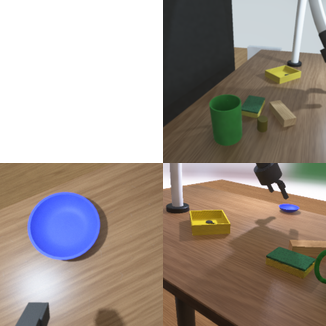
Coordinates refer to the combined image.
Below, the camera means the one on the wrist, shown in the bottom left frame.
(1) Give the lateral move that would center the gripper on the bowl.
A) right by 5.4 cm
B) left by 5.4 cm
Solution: B
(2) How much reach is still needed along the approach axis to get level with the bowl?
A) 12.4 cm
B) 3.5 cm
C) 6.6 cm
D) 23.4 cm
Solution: A
